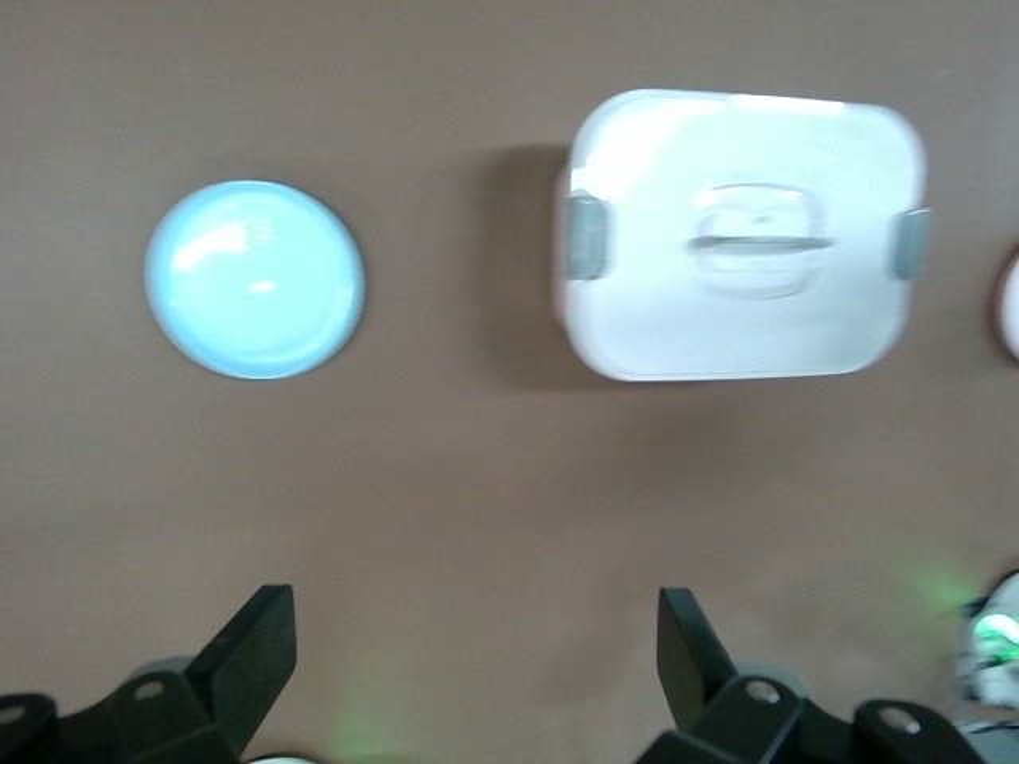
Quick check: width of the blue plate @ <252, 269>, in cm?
19.5 cm
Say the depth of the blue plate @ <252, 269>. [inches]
23.2 in
